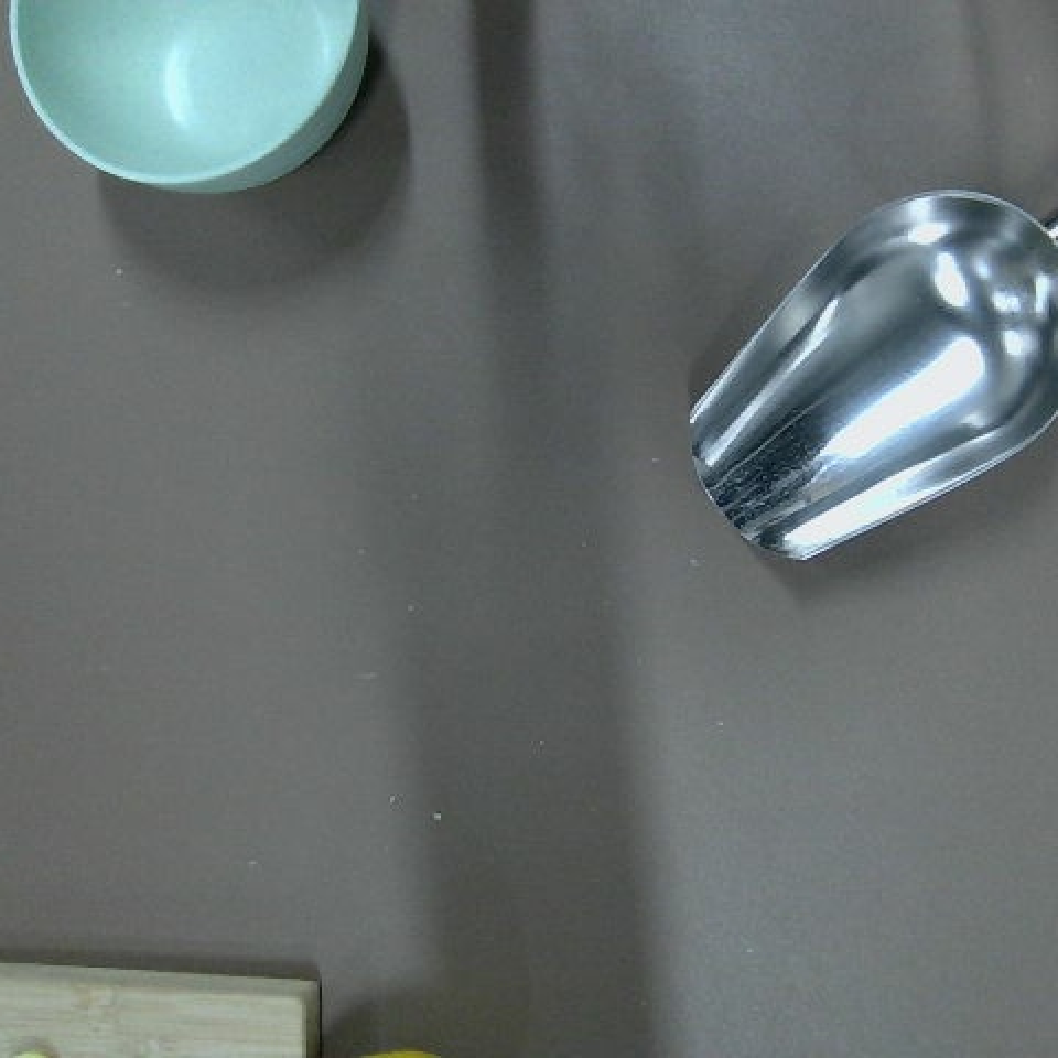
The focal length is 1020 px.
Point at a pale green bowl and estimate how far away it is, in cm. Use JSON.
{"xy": [177, 93], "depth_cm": 42.3}
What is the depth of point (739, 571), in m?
0.402
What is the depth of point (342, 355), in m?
0.421
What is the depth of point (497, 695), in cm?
40.9
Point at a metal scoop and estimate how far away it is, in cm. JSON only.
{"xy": [926, 351], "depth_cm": 37.0}
